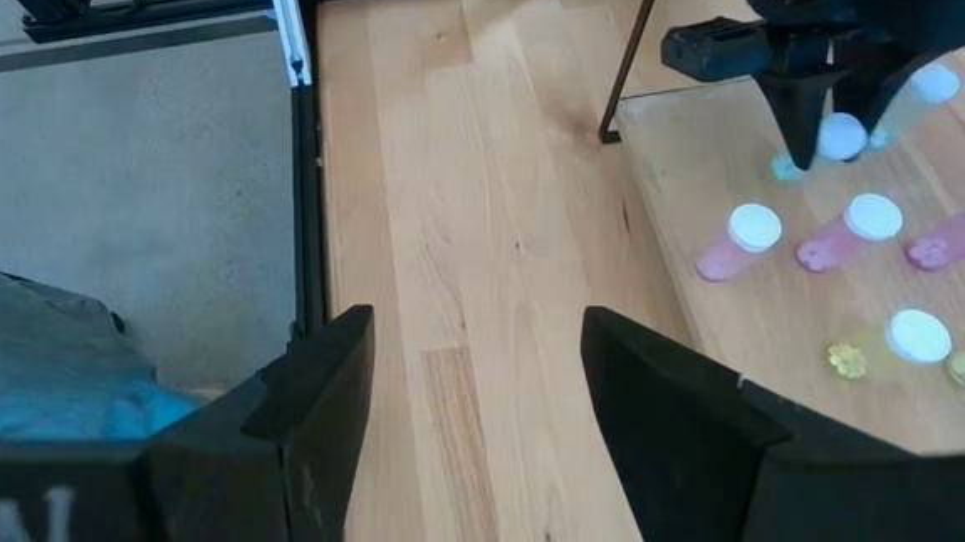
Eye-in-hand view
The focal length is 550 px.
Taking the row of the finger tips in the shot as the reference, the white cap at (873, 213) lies above it.
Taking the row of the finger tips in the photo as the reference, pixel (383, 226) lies above it.
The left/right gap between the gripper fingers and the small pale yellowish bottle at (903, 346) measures 9 in to the right.
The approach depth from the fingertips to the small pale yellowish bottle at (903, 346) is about 6 in.
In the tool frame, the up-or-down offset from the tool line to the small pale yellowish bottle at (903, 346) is 4 in down.
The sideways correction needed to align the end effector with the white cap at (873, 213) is 9 in to the right.
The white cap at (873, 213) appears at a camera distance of 12 in.
